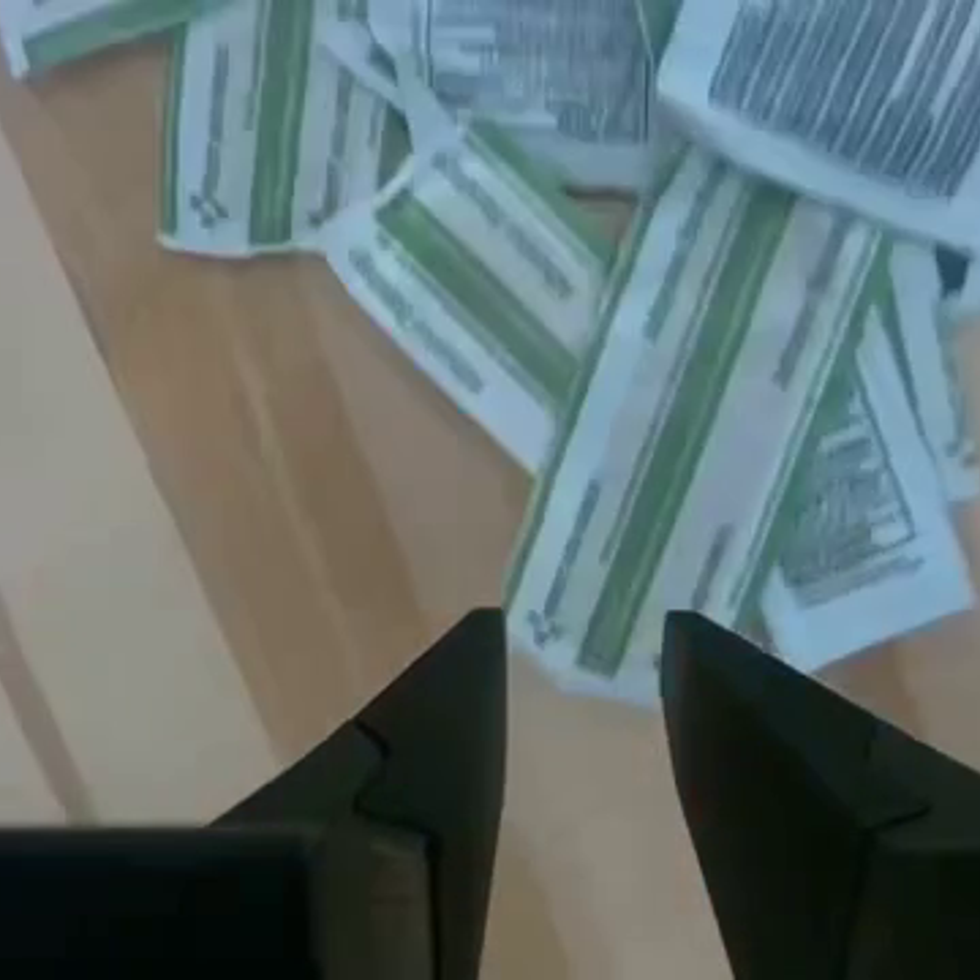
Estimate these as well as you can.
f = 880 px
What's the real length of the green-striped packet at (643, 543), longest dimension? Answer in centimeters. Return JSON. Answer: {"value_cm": 8.5}
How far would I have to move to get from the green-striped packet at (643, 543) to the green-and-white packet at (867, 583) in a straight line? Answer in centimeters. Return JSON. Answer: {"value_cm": 3.7}
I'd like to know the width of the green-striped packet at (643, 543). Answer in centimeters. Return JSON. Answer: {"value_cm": 3.4}
